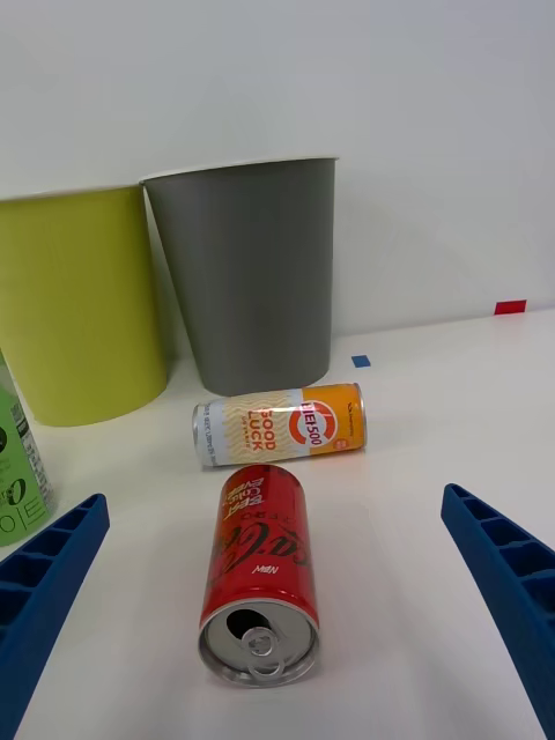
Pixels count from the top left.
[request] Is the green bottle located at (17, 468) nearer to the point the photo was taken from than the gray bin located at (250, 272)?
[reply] Yes.
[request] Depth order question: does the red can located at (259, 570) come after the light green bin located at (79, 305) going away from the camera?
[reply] No.
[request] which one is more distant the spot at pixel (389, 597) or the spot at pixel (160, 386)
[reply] The spot at pixel (160, 386).
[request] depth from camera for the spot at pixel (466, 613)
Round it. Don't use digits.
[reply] Twenty-two centimetres.
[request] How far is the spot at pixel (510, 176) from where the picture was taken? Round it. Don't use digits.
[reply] Fifty-seven centimetres.
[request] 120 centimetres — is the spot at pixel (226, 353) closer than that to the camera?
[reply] Yes.
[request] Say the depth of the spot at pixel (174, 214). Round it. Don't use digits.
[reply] Forty-two centimetres.
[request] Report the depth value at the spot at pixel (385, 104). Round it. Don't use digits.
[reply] Fifty-three centimetres.
